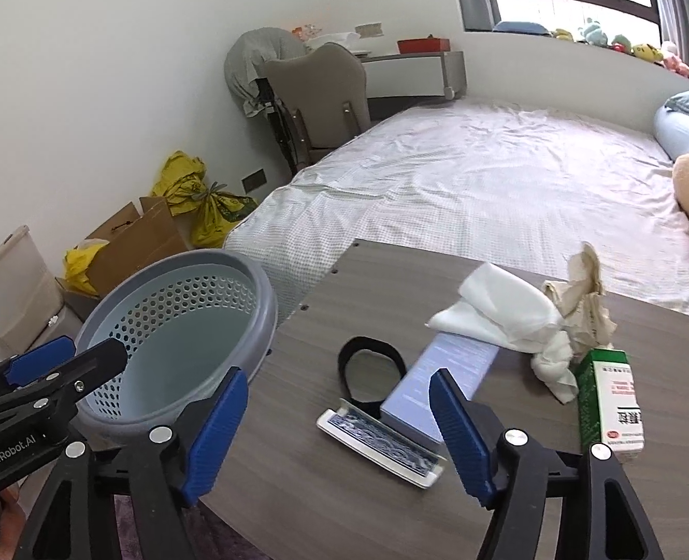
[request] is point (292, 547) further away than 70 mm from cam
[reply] Yes
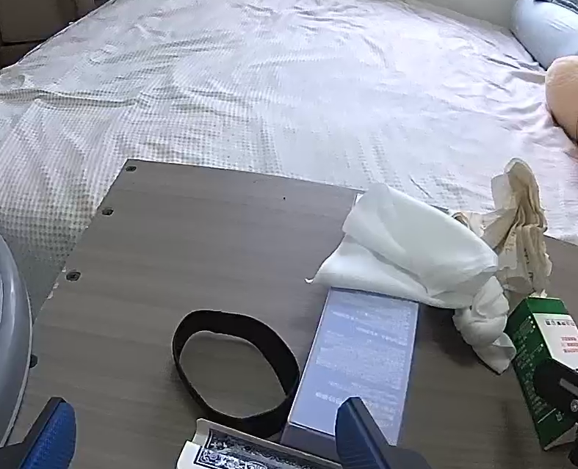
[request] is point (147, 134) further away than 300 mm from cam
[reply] Yes
